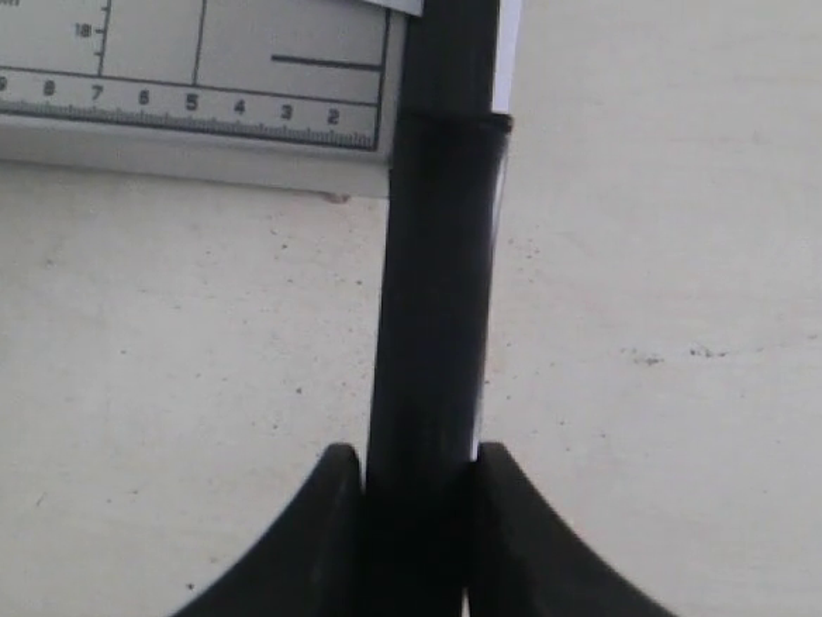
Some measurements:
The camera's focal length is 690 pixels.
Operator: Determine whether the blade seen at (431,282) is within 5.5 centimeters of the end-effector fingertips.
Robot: Yep.
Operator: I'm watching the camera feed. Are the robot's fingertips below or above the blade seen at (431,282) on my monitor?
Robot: Below.
